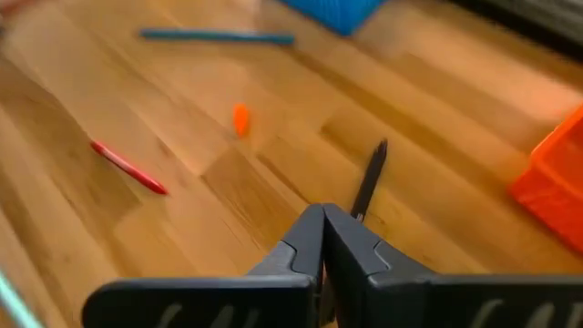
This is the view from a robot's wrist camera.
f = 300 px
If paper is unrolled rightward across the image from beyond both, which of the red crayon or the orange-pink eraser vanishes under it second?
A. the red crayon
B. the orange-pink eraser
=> B
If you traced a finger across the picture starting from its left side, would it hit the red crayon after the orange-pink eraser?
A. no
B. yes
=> A
